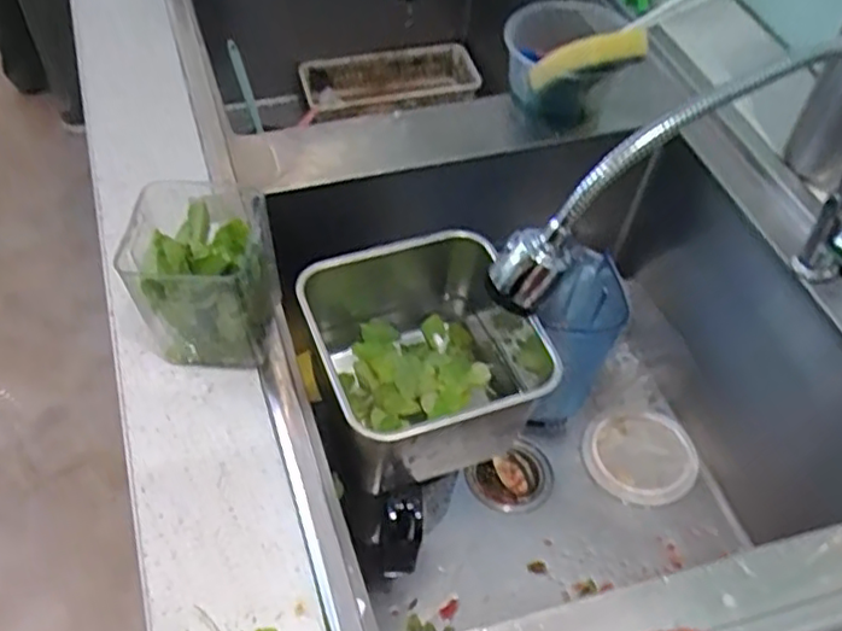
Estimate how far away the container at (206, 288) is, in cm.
63.6
